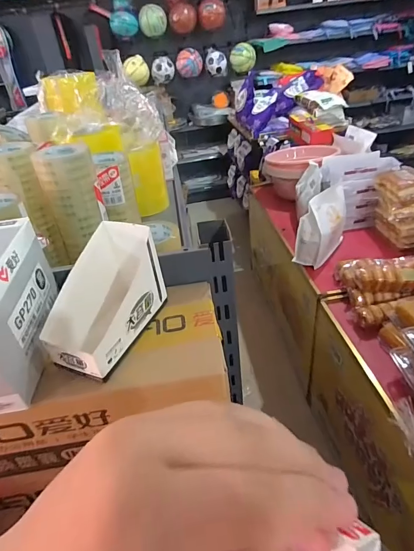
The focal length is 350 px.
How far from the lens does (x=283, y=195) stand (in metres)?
2.10

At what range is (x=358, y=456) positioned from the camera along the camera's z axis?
120.0cm

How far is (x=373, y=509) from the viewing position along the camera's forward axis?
3.713 ft

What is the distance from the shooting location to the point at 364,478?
1.17m

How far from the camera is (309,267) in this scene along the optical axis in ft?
4.84

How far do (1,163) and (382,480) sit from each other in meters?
1.28

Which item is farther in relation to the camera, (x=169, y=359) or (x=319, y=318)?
(x=319, y=318)

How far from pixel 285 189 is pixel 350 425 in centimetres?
133.3

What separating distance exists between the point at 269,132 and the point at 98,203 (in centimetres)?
222.3

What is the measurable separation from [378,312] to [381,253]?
49.5cm

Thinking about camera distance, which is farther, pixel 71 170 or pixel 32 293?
pixel 71 170

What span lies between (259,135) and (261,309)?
1.30m

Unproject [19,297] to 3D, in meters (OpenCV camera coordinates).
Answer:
(-0.174, 0.020, 0.322)

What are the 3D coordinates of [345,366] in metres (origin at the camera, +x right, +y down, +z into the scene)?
(0.464, 0.306, 1.167)

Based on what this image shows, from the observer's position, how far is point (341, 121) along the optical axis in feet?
8.30

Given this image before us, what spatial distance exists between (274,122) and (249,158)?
12.14 inches

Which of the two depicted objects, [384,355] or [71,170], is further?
[384,355]

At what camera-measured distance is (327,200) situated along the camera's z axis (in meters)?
1.48

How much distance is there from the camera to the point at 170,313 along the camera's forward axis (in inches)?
15.59

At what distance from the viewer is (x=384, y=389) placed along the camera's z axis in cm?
98.1

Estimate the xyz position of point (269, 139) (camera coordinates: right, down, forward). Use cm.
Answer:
(44.7, -97.0, 247.0)

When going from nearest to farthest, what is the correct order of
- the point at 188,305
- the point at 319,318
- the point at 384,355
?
1. the point at 188,305
2. the point at 384,355
3. the point at 319,318

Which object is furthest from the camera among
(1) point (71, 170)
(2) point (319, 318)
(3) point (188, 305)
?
(2) point (319, 318)
